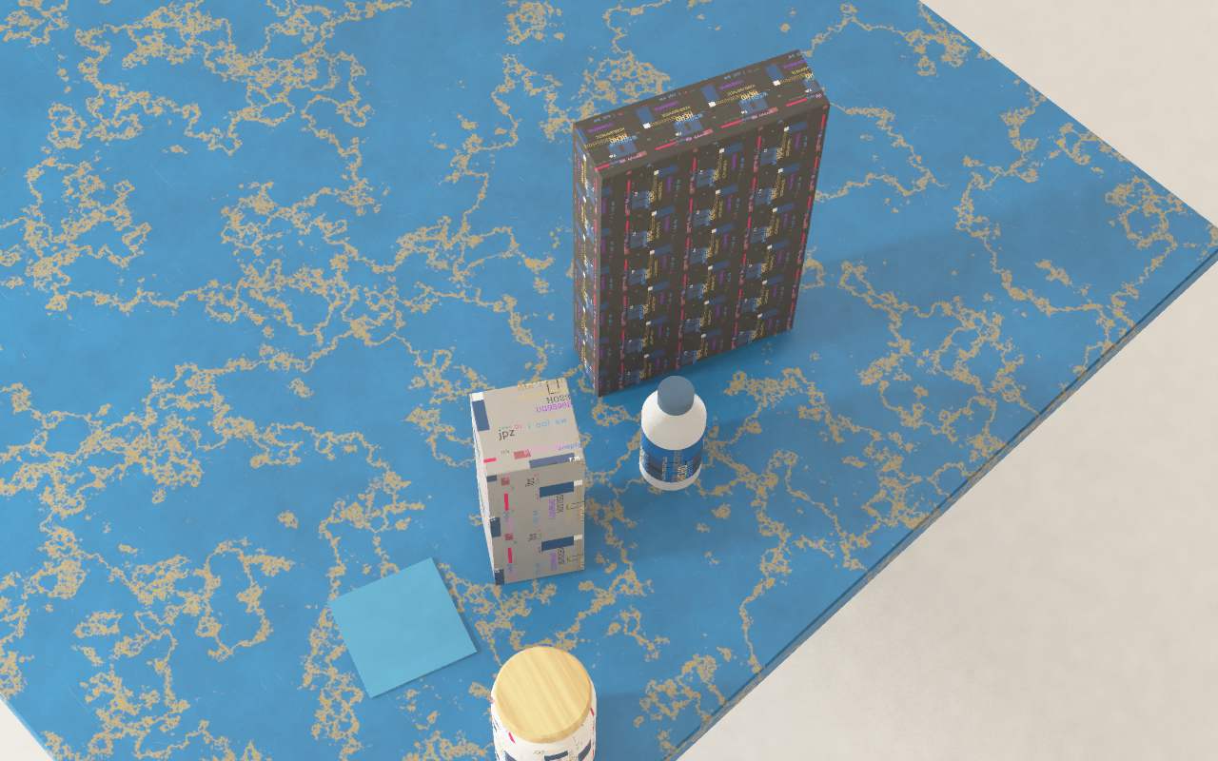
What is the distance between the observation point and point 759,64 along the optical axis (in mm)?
1594

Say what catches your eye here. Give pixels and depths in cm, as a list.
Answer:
- jar (543,708): 154.6 cm
- tile (401,628): 170.7 cm

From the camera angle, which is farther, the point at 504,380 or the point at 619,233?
the point at 504,380

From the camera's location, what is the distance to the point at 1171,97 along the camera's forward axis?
2844 mm

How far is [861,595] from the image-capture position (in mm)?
2468

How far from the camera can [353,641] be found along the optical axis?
1701mm

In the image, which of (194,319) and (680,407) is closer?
(680,407)

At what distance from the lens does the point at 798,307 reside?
1869 millimetres

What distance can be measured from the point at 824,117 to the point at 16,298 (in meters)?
0.757

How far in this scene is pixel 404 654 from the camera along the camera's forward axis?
5.562ft

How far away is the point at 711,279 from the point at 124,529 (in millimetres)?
535

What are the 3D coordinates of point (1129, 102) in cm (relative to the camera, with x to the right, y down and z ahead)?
(70.9, -37.9, 283.9)

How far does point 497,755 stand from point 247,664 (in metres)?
0.223

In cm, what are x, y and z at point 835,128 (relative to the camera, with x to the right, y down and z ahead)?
(21.4, -23.8, 196.9)

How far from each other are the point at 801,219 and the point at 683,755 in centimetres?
86.9

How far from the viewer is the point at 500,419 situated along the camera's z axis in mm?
1582

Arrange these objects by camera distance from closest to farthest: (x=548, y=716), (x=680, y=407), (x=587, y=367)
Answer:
(x=548, y=716) < (x=680, y=407) < (x=587, y=367)

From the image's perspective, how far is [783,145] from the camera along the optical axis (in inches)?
62.93
